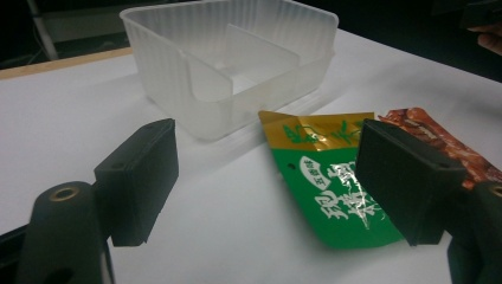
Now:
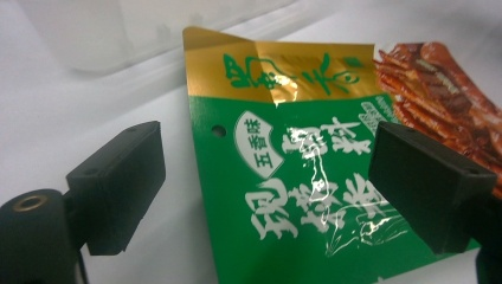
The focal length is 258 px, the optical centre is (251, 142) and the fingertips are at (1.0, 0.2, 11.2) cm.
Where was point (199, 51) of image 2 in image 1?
[270, 124]
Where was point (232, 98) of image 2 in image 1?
[294, 149]
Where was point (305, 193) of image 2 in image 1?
[347, 198]
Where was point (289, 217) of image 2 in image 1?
[341, 209]
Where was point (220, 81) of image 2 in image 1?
[285, 139]
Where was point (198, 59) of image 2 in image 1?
[271, 128]
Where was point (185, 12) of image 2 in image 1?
[258, 103]
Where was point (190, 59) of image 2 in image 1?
[266, 129]
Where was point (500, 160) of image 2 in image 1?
[470, 176]
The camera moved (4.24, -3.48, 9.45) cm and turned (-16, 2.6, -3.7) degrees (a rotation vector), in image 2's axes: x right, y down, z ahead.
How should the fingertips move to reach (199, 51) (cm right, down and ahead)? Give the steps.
Match in image 1: (270, 124)
Lens distortion: small
Without the rotation = (270, 124) rotated by (16, -2.6, 3.7) degrees = (263, 49)
Disparity in x = 263 - 199 = 64 px
Pixels from centre = 263 - 251 = 12 px
Depth = (focal length * move right - pixels from centre * move ahead) / disparity = (258 * 4.24 - 12 * 9.45) / 64 = (1093.92 - 113.4) / 64 = 980.52 / 64 = 15.3 cm
Right of the camera = (x - centre x) * depth / focal length = (199 - 251) * 15.3 / 258 = -3.1 cm
Down from the camera = (y - centre y) * depth / focal length = (51 - 142) * 15.3 / 258 = -5.4 cm
From the fingertips = (right, down, depth) - fingertips = (-3.1, -5.4, 15.3) - (1.0, 0.2, 11.2) = (-4.1, -5.6, 4.1) cm
Would closing now pinch that exact spot? no
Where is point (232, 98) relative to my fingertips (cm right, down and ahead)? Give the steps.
Match in image 1: (294, 149)
Lens distortion: small
Without the rotation = (294, 149) rotated by (16, -2.6, 3.7) degrees = (285, 78)
Disparity in x = 285 - 232 = 53 px
Pixels from centre = 285 - 251 = 34 px
Depth = (focal length * move right - pixels from centre * move ahead) / disparity = (258 * 4.24 - 34 * 9.45) / 53 = (1093.92 - 321.3) / 53 = 772.62 / 53 = 14.6 cm
Right of the camera = (x - centre x) * depth / focal length = (232 - 251) * 14.6 / 258 = -1.1 cm
Down from the camera = (y - centre y) * depth / focal length = (98 - 142) * 14.6 / 258 = -2.5 cm
From the fingertips = (right, down, depth) - fingertips = (-1.1, -2.5, 14.6) - (1.0, 0.2, 11.2) = (-2.1, -2.7, 3.4) cm
Would closing now pinch that exact spot? no
